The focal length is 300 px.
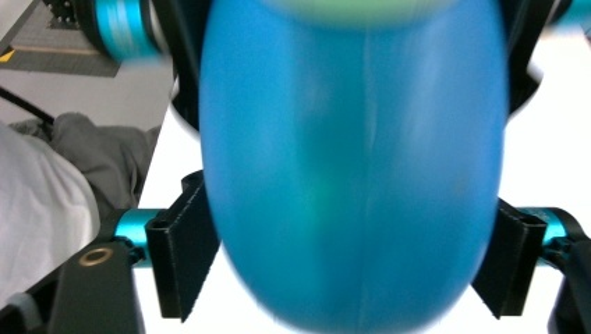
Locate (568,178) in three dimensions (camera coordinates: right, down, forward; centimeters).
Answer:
(29.8, 1.3, 32.8)

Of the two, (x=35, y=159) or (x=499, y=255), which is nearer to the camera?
(x=499, y=255)

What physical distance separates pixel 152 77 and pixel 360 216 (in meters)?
1.457

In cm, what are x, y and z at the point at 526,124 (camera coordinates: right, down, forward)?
(27.9, -5.1, 36.2)

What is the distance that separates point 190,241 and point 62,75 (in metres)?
1.652

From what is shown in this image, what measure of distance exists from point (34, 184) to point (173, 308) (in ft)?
1.106

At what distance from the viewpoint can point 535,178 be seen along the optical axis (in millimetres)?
329

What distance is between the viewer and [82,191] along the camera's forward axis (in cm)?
34.8

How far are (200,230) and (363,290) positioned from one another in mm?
45

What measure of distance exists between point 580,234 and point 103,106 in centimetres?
146.3

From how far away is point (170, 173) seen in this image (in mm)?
341

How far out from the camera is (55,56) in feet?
4.510

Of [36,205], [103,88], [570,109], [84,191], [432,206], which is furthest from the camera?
[103,88]

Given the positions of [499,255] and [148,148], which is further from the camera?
[148,148]

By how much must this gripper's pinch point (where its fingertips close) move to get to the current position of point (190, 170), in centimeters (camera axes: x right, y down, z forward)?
(-12.7, -0.2, 23.0)

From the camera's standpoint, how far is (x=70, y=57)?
1.370m

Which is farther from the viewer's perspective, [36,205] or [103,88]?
[103,88]

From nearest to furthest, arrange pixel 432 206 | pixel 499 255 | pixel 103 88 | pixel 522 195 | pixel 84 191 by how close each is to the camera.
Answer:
pixel 432 206 → pixel 499 255 → pixel 522 195 → pixel 84 191 → pixel 103 88

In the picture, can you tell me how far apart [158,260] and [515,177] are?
37.9 centimetres

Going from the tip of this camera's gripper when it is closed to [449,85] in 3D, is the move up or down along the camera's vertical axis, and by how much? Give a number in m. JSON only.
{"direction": "up", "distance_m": 0.017}

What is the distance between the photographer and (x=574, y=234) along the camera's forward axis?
0.211 ft

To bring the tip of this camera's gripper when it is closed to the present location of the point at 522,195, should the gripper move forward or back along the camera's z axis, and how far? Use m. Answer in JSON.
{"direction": "forward", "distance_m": 0.207}

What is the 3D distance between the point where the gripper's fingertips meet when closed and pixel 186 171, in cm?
26.3

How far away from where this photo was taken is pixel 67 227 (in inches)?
12.43

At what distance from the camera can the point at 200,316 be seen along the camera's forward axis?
27.2 cm

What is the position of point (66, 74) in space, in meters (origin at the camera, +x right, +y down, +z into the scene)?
(-1.006, -0.406, 1.321)

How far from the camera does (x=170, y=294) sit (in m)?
0.064
